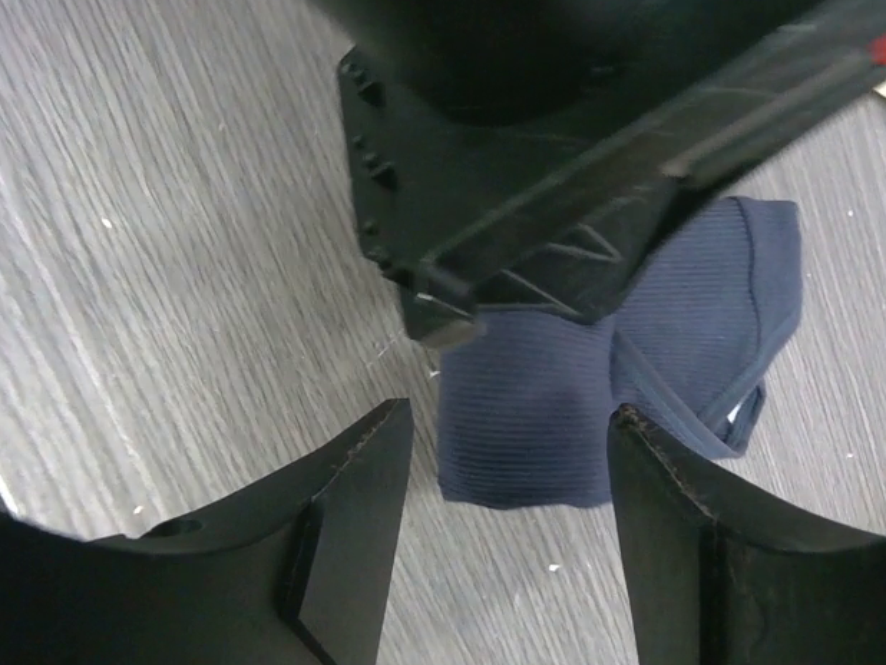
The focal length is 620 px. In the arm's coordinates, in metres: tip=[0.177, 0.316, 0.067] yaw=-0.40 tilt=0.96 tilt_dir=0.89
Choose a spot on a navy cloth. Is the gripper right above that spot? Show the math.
Navy cloth: at (674, 356)
Going straight down, the gripper lands at: (476, 410)
Error right in the picture ~ 0.073 m
Error up in the picture ~ 0.015 m
Picture right, in the arm's axes = (cos(yaw), sin(yaw)) = (cos(-0.40), sin(-0.40)) = (0.921, -0.389)
Picture up, in the arm's axes = (-sin(yaw), cos(yaw)) = (0.389, 0.921)
Move = error right * picture right + error up * picture up = 0.073 * (0.921, -0.389) + 0.015 * (0.389, 0.921) = (0.073, -0.015) m
Goal = tip + move = (0.177, 0.316) + (0.073, -0.015) = (0.250, 0.301) m
Length of the move = sqrt(0.073**2 + (-0.015)**2) = 0.075 m
Lined up (within 0.02 m)? 0.075 >= 0.02, so no
